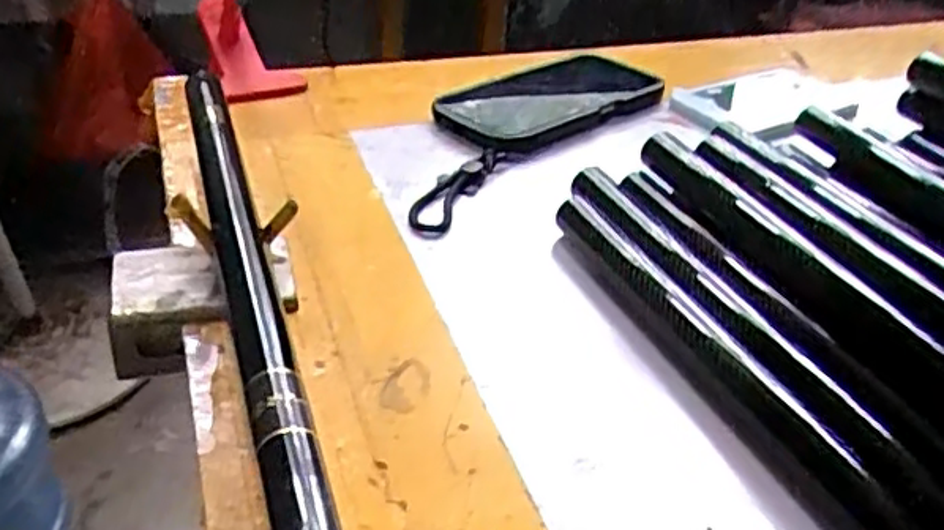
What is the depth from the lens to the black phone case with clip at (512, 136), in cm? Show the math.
Edges: (410, 229), (657, 77)
Real span parallel to the image plane ≈ 19.4 cm
Span in pixels = sqrt((657 - 410)^2 + (229 - 77)^2) = 290 px
Focal length ≈ 880 px
Distance = focal length * real span / span in pixels = 880 * 19.4 / 290 = 58.9 cm
